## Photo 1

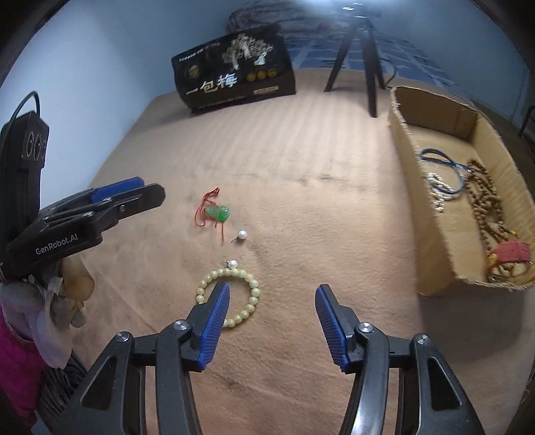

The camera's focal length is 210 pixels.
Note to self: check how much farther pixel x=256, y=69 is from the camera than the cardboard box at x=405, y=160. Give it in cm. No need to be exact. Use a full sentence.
In this image, pixel x=256, y=69 is behind the cardboard box at x=405, y=160 by roughly 12 centimetres.
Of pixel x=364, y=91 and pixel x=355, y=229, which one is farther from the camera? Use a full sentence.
Comparing pixel x=364, y=91 and pixel x=355, y=229, the more distant object is pixel x=364, y=91.
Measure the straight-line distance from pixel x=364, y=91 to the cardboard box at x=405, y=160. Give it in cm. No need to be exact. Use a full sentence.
The distance separating pixel x=364, y=91 and the cardboard box at x=405, y=160 is roughly 24 centimetres.
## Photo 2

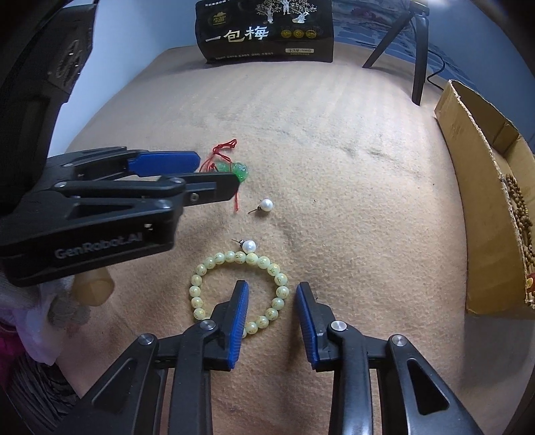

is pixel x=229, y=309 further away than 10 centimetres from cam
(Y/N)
N
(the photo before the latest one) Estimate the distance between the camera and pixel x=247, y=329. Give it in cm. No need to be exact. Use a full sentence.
The scene depth at pixel x=247, y=329 is 17 centimetres.
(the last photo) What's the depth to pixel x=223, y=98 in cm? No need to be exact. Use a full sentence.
The distance from the camera to pixel x=223, y=98 is 22 centimetres.
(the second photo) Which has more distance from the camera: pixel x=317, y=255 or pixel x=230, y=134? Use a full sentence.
As for pixel x=230, y=134 and pixel x=317, y=255, the farther away is pixel x=230, y=134.
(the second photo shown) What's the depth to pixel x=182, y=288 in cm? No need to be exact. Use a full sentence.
The z-distance from the camera to pixel x=182, y=288 is 13 centimetres.
